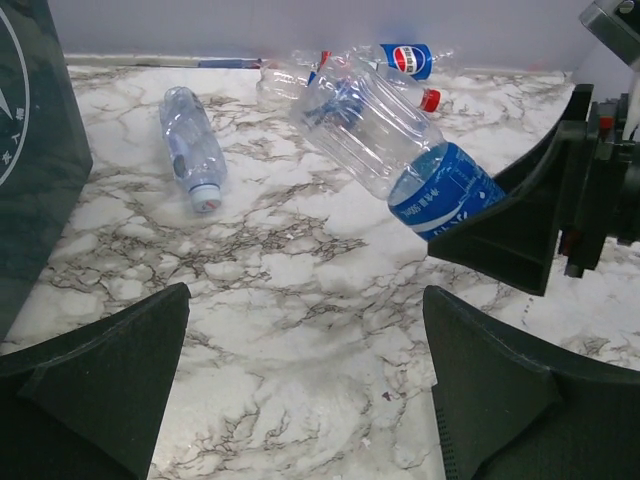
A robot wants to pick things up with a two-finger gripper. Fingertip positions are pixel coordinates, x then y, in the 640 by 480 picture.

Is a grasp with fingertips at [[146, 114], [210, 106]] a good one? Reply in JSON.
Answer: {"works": false, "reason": "off_balance"}

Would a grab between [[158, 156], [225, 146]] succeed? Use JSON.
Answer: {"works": true}

